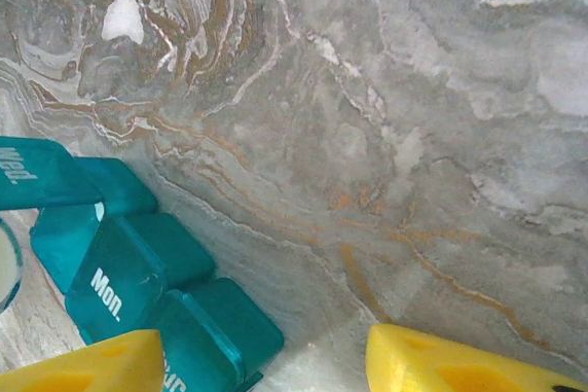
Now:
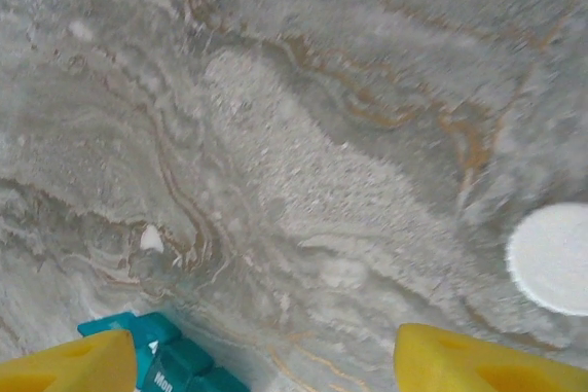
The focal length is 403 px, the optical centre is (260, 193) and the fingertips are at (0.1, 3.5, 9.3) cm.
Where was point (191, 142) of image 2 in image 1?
out of view
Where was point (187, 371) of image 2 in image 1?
[157, 277]
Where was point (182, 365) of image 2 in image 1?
[149, 263]
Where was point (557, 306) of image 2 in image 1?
out of view
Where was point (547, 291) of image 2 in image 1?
out of view
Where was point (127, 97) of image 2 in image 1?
out of view
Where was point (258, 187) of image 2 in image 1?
out of view
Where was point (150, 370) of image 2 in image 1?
[85, 263]
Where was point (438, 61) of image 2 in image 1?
out of view
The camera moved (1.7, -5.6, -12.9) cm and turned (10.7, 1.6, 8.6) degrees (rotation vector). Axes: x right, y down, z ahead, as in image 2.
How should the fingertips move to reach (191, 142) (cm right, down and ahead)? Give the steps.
Same point in image 1: out of view, so can't triangulate
Estimated depth ≈ 25.6 cm
Right of the camera = (x - centre x) * depth / focal length = (191 - 260) * 25.6 / 403 = -4.4 cm
Down from the camera = (y - centre y) * depth / focal length = (142 - 193) * 25.6 / 403 = -3.2 cm
From the fingertips = (right, down, depth) - fingertips = (-4.4, -3.2, 25.6) - (0.1, 3.5, 9.3) = (-4.5, -6.7, 16.3) cm
Would the fingertips close on that exact spot? no
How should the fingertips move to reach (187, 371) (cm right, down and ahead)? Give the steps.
Same point in image 1: (157, 277)
Lens distortion: small
Without the rotation = (157, 277) rotated by (-10.7, -1.6, -8.6) degrees = (159, 377)
Parallax in x = 159 - 187 = -28 px
Pixels from centre = 159 - 260 = -101 px
Depth = (focal length * move right - pixels from centre * move ahead) / parallax = (403 * 1.7 - (-101) * (-12.9)) / (-28) = (685.1 - 1302.9) / (-28) = -617.8 / (-28) = 22.1 cm
Right of the camera = (x - centre x) * depth / focal length = (187 - 260) * 22.1 / 403 = -4.0 cm
Down from the camera = (y - centre y) * depth / focal length = (371 - 193) * 22.1 / 403 = 9.8 cm
From the fingertips = (right, down, depth) - fingertips = (-4.0, 9.8, 22.1) - (0.1, 3.5, 9.3) = (-4.1, 6.3, 12.8) cm
Would the fingertips close on that exact spot? no
